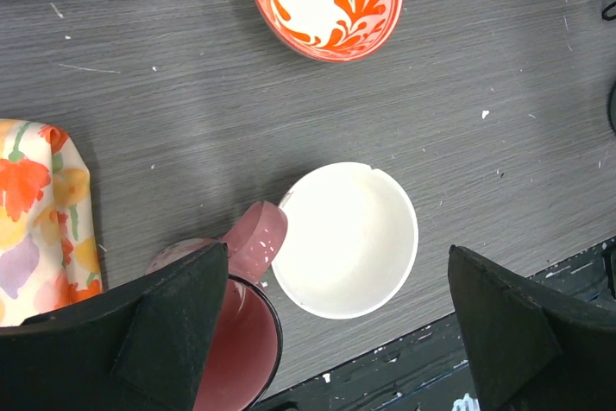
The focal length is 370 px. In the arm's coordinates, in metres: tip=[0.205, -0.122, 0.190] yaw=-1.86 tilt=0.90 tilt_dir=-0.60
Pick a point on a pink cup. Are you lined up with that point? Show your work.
Pink cup: at (242, 363)
Spot straight below the gripper: (265, 221)
Error right in the image ≈ -0.029 m
Error up in the image ≈ -0.078 m
Image right, in the arm's axes = (cos(yaw), sin(yaw)) = (cos(-1.86), sin(-1.86)) = (-0.285, -0.958)
Image up, in the arm's axes = (-sin(yaw), cos(yaw)) = (0.958, -0.285)
Move = error right × image right + error up × image up = -0.029 × (-0.285, -0.958) + (-0.078) × (0.958, -0.285) = (-0.066, 0.050) m
Target = tip + move = (0.205, -0.122) + (-0.066, 0.050) = (0.139, -0.072) m
Length of the move = √((-0.066)² + 0.050²) = 0.083 m
Lined up (within 0.02 m)? 0.083 ≥ 0.02, so no
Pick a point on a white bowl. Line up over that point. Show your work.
White bowl: at (342, 264)
Spot straight below the gripper: (265, 221)
Error right in the image ≈ 0.061 m
Error up in the image ≈ -0.036 m
Image right, in the arm's axes = (cos(yaw), sin(yaw)) = (cos(-1.86), sin(-1.86)) = (-0.285, -0.958)
Image up, in the arm's axes = (-sin(yaw), cos(yaw)) = (0.958, -0.285)
Move = error right × image right + error up × image up = 0.061 × (-0.285, -0.958) + (-0.036) × (0.958, -0.285) = (-0.052, -0.048) m
Target = tip + move = (0.205, -0.122) + (-0.052, -0.048) = (0.153, -0.170) m
Length of the move = √((-0.052)² + (-0.048)²) = 0.071 m
Lined up before moving (within 0.02 m)? 0.071 ≥ 0.02, so no
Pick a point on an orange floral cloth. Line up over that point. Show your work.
Orange floral cloth: at (37, 247)
Spot straight below the gripper: (265, 221)
Error right in the image ≈ -0.144 m
Error up in the image ≈ -0.010 m
Image right, in the arm's axes = (cos(yaw), sin(yaw)) = (cos(-1.86), sin(-1.86)) = (-0.285, -0.958)
Image up, in the arm's axes = (-sin(yaw), cos(yaw)) = (0.958, -0.285)
Move = error right × image right + error up × image up = -0.144 × (-0.285, -0.958) + (-0.010) × (0.958, -0.285) = (0.031, 0.141) m
Target = tip + move = (0.205, -0.122) + (0.031, 0.141) = (0.236, 0.019) m
Length of the move = √(0.031² + 0.141²) = 0.144 m
Lined up before moving (within 0.02 m)? 0.144 ≥ 0.02, so no
